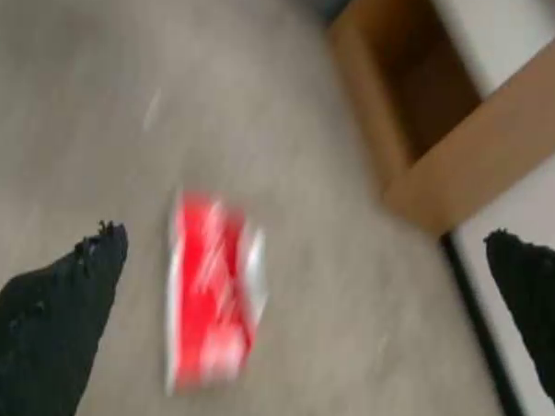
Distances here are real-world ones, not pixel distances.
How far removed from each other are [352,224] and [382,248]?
0.098 metres

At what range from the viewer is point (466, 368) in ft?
3.250

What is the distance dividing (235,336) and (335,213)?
42.4 cm

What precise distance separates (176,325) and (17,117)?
0.722 feet

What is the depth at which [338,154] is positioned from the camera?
3.237 feet

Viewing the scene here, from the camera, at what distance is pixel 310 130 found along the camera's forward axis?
93.9cm

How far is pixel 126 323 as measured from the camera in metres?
0.427

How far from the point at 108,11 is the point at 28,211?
29.8 centimetres

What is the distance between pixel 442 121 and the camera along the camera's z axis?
1.171 m

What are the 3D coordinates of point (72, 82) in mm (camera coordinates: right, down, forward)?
(-234, -107, 515)

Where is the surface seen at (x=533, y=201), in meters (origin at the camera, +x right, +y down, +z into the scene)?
(0.616, -0.012, 1.078)

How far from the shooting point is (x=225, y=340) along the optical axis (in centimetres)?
47.3

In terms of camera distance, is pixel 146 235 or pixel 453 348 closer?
pixel 146 235

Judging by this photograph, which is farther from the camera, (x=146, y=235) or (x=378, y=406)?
(x=378, y=406)

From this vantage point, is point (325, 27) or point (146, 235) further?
point (325, 27)

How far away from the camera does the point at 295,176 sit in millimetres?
809

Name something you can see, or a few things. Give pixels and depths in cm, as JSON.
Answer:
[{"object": "wooden nightstand", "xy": [476, 122], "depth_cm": 90.7}]

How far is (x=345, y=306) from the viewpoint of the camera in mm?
743
